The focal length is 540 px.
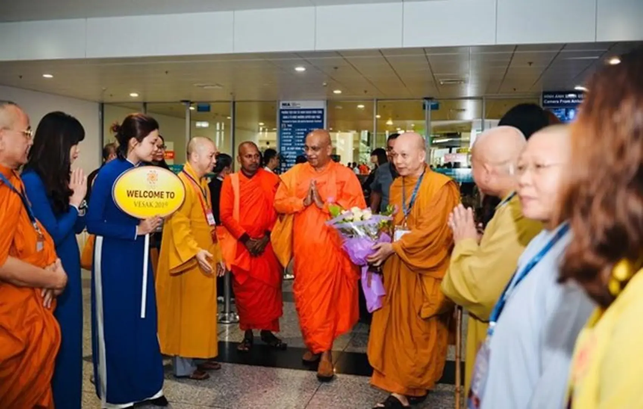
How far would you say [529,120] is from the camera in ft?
7.30

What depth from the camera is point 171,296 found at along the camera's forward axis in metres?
3.76

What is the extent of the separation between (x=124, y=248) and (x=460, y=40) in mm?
4874

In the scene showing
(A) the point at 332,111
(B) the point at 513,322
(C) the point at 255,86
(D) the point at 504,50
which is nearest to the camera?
(B) the point at 513,322

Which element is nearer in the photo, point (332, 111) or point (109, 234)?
point (109, 234)

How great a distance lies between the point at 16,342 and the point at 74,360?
564 mm

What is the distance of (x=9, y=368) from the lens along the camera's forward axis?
2.17 metres

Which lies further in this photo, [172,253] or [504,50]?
[504,50]

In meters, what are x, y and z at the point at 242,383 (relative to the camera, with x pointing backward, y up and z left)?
(-3.70, -1.23, 0.54)

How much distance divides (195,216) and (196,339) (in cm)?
85

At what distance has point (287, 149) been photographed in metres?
11.7

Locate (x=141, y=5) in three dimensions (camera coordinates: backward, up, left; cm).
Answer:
(-677, 249, 225)

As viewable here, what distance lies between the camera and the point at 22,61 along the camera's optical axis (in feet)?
26.1

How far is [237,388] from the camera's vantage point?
3.61 m

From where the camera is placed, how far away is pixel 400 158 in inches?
130

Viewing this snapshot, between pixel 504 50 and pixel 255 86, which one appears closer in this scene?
pixel 504 50

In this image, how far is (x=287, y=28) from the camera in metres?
6.86

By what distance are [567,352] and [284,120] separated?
11.0m

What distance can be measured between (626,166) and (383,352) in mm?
2834

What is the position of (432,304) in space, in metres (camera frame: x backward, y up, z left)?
(-3.16, -0.58, -0.65)

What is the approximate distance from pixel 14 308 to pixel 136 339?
1.00 m

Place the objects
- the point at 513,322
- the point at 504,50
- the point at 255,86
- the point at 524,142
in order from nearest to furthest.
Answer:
the point at 513,322 → the point at 524,142 → the point at 504,50 → the point at 255,86

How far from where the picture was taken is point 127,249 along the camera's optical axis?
3043 mm
